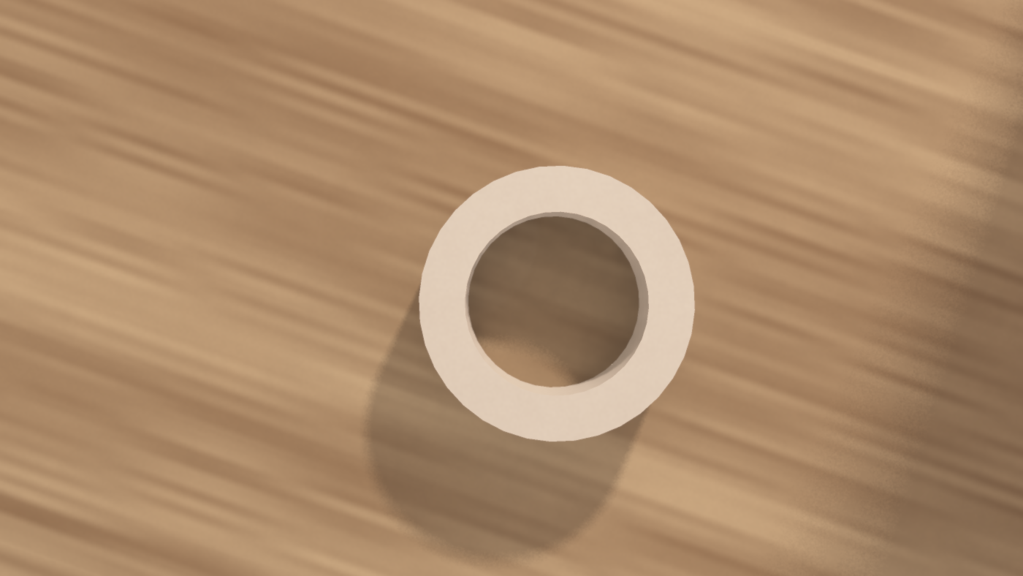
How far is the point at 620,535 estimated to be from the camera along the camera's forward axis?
0.269m

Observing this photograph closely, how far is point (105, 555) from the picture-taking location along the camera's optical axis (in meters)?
0.269

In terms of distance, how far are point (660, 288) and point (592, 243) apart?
0.023 meters

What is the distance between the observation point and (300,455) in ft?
0.883

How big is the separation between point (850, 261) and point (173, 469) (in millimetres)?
133

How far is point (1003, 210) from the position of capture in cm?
26.9

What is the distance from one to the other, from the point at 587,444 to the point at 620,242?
1.56 inches

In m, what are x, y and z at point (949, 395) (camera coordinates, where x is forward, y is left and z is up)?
(0.269, -0.082, -0.020)

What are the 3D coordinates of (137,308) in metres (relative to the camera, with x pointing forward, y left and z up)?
(0.269, 0.070, -0.004)

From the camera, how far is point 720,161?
0.269 m

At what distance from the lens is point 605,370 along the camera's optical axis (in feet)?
0.881

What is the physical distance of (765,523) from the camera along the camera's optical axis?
0.269 meters

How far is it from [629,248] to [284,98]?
7.1cm

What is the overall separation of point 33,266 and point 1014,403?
0.185 m

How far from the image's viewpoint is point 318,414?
0.269 m

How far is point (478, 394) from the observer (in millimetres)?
250

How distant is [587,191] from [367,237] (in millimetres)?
45

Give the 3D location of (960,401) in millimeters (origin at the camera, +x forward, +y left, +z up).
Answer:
(269, -84, -21)
